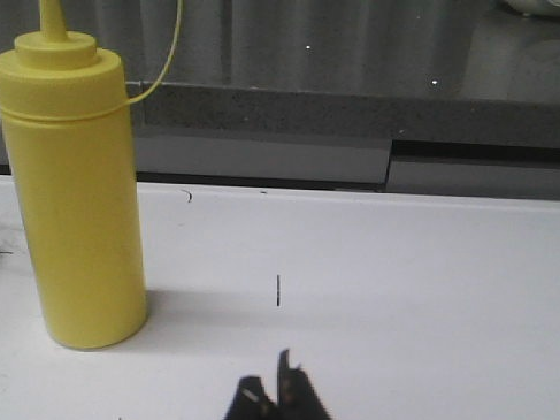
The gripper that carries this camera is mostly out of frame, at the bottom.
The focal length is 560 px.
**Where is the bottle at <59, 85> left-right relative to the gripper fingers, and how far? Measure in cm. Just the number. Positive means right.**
-9.6

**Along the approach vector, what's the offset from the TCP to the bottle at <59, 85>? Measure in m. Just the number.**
0.169

